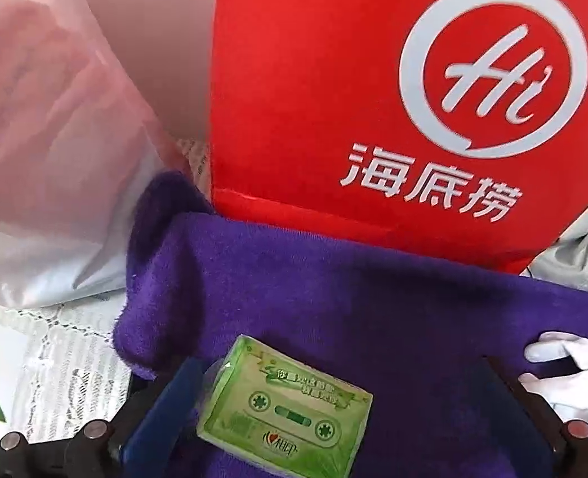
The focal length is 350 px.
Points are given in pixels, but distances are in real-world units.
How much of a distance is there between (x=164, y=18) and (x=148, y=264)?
0.170 meters

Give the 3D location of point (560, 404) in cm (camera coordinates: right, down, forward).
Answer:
(16.6, 10.4, 15.2)

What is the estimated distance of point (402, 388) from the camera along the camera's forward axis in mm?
182

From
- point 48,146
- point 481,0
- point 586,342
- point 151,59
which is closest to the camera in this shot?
point 481,0

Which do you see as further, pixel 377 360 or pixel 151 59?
pixel 151 59

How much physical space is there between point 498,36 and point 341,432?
0.180 m

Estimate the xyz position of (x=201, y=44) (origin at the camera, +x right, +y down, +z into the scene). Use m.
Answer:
(-0.069, -0.138, 0.213)

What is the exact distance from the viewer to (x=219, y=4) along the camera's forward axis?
10.5cm

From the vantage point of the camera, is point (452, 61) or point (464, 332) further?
point (464, 332)

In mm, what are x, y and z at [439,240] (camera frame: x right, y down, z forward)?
(85, 1, 191)

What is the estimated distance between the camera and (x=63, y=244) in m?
0.139

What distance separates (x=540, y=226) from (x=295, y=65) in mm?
168

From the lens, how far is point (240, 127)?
14.9 cm

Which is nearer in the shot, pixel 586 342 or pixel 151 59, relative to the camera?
pixel 586 342

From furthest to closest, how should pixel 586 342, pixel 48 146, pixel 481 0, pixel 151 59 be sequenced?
1. pixel 151 59
2. pixel 586 342
3. pixel 48 146
4. pixel 481 0

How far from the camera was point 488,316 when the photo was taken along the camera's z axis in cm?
21.3

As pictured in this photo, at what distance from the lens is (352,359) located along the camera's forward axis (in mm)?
188

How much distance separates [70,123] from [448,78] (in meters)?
0.151

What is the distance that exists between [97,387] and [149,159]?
12.7 cm

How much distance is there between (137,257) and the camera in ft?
0.578

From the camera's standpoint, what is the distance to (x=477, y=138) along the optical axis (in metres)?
0.134

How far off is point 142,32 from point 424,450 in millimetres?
331

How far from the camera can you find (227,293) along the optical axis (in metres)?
0.190
